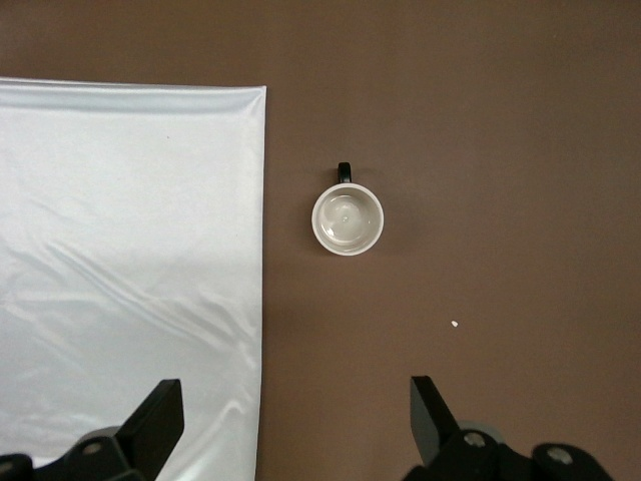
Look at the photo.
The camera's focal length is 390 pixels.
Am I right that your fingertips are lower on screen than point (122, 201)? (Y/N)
Y.
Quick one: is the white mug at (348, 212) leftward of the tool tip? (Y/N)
N.
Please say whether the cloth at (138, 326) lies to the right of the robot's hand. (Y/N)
N.
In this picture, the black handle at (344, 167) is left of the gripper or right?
Right.
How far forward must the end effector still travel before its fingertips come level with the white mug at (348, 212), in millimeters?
343 millimeters.
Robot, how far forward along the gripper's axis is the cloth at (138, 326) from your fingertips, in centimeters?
36.1 centimeters.
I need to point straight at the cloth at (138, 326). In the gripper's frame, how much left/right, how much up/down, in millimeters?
Left by 240 millimeters, then down by 98 millimeters.
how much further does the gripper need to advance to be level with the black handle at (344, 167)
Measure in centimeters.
35.3 centimeters.
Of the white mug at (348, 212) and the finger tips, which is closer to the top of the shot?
The white mug at (348, 212).
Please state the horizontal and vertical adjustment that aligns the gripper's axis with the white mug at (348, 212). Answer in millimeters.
Right by 46 millimeters, then up by 58 millimeters.
